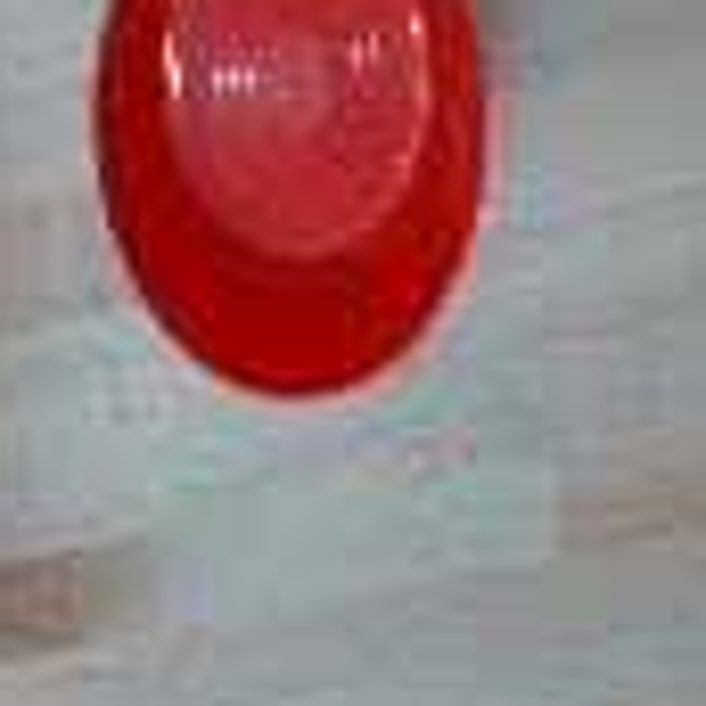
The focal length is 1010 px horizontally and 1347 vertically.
How far is the point at (69, 529) from me, looking through this camera? I need it in centimeters. Format: JSON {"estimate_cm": 41.3}
Using depth, how far is the point at (398, 258) from the orange-red bowl at pixel (291, 102)? I need it in centimeters. Format: JSON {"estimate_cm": 5.5}
What distance is there between the point at (701, 275) and the point at (45, 603)? I need it in centimeters. Format: JSON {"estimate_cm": 27.9}
Determine the distance from the point at (69, 529) to the point at (61, 291). I need it in centimeters. Format: JSON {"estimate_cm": 7.9}
Which is at less depth: the orange-red bowl at pixel (291, 102) or the point at (45, 603)? Format: JSON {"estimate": "orange-red bowl at pixel (291, 102)"}
Depth estimate for the point at (398, 258), please. I need it in centimeters. Format: JSON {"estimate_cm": 35.6}
